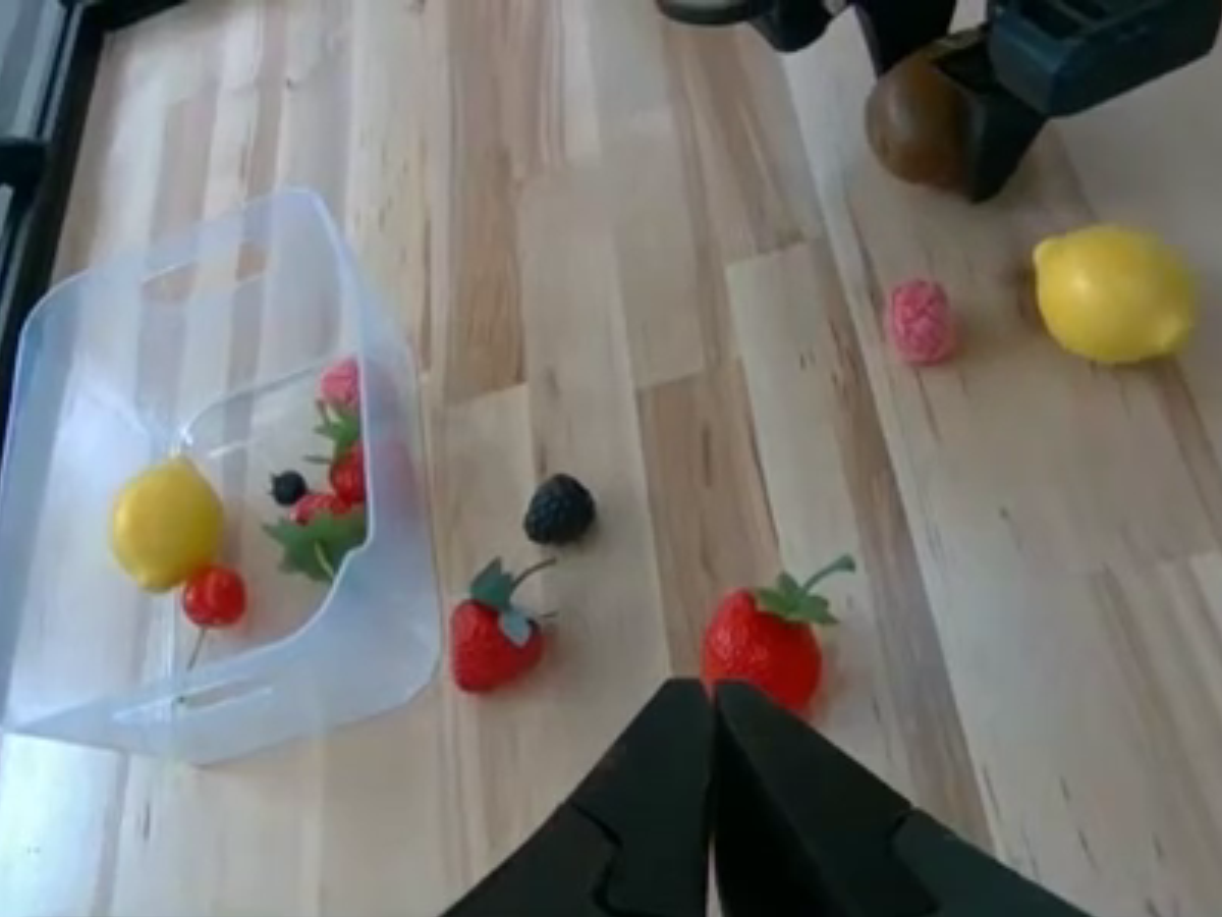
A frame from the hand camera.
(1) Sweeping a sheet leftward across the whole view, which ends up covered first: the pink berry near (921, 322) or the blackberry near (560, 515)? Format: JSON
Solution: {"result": "the pink berry"}
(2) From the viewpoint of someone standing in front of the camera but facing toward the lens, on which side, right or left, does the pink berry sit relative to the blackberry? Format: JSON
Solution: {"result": "left"}
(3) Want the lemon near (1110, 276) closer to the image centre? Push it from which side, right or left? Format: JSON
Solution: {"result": "right"}
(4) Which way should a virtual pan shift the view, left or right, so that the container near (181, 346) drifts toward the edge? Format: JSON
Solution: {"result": "right"}
